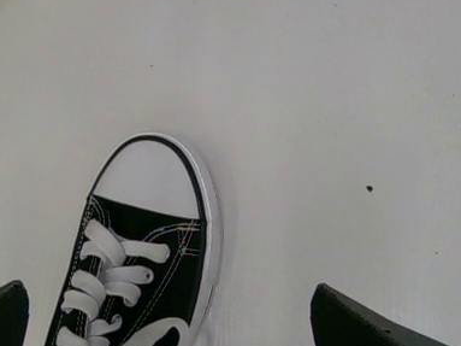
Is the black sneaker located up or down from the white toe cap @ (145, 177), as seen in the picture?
down
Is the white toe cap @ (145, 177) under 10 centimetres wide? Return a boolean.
True
